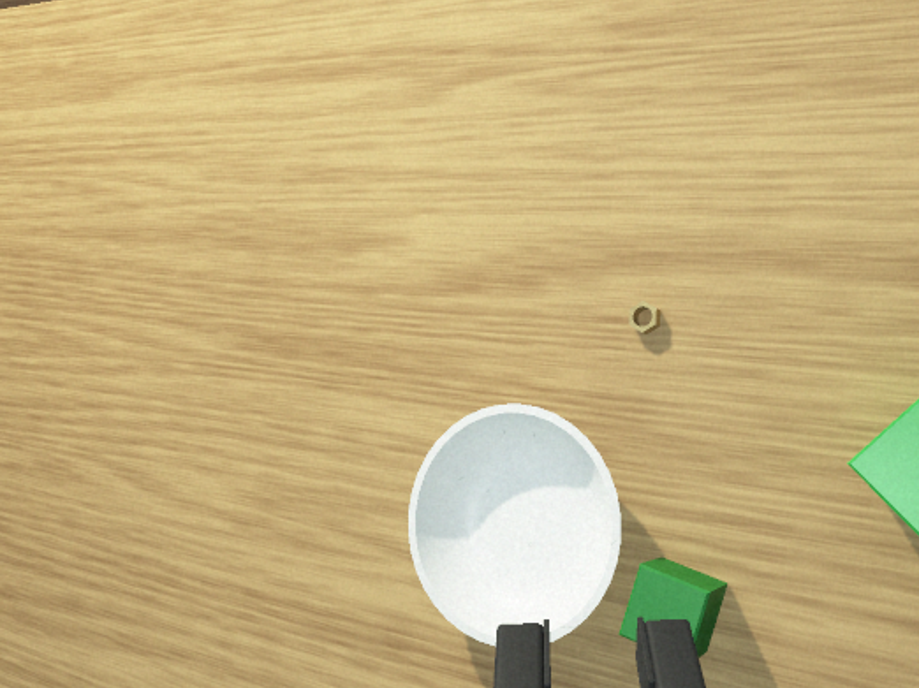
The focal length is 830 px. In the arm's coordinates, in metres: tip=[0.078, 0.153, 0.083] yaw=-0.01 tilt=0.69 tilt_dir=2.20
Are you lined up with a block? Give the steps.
Block: pixel (675, 599)
Going straight down, the gripper lands at: (722, 578)
Error right in the image ≈ -0.009 m
Error up in the image ≈ -0.003 m
Image right, in the arm's axes = (cos(yaw), sin(yaw)) = (cos(-0.01), sin(-0.01)) = (1.000, -0.010)
Image up, in the arm's axes = (-sin(yaw), cos(yaw)) = (0.010, 1.000)
Move = error right × image right + error up × image up = -0.009 × (1.000, -0.010) + (-0.003) × (0.010, 1.000) = (-0.009, -0.003) m
Target = tip + move = (0.078, 0.153) + (-0.009, -0.003) = (0.069, 0.150) m
Distance to move = √((-0.009)² + (-0.003)²) = 0.009 m
Lined up (within 0.02 m)? 0.009 < 0.02, so yes
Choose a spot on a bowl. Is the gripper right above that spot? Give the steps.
Bowl: pixel (514, 523)
Going straight down, the gripper lands at: (722, 578)
Error right in the image ≈ -0.073 m
Error up in the image ≈ 0.018 m
Image right, in the arm's axes = (cos(yaw), sin(yaw)) = (cos(-0.01), sin(-0.01)) = (1.000, -0.010)
Image up, in the arm's axes = (-sin(yaw), cos(yaw)) = (0.010, 1.000)
Move = error right × image right + error up × image up = -0.073 × (1.000, -0.010) + 0.018 × (0.010, 1.000) = (-0.073, 0.019) m
Target = tip + move = (0.078, 0.153) + (-0.073, 0.019) = (0.005, 0.172) m
Distance to move = √((-0.073)² + 0.019²) = 0.075 m
Lined up (within 0.02 m)? 0.075 ≥ 0.02, so no
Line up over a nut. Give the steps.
Nut: pixel (636, 315)
Going straight down, the gripper lands at: (722, 578)
Error right in the image ≈ -0.026 m
Error up in the image ≈ 0.089 m
Image right, in the arm's axes = (cos(yaw), sin(yaw)) = (cos(-0.01), sin(-0.01)) = (1.000, -0.010)
Image up, in the arm's axes = (-sin(yaw), cos(yaw)) = (0.010, 1.000)
Move = error right × image right + error up × image up = -0.026 × (1.000, -0.010) + 0.089 × (0.010, 1.000) = (-0.025, 0.089) m
Target = tip + move = (0.078, 0.153) + (-0.025, 0.089) = (0.053, 0.242) m
Distance to move = √((-0.025)² + 0.089²) = 0.092 m
Already lined up (within 0.02 m)? 0.092 ≥ 0.02, so no
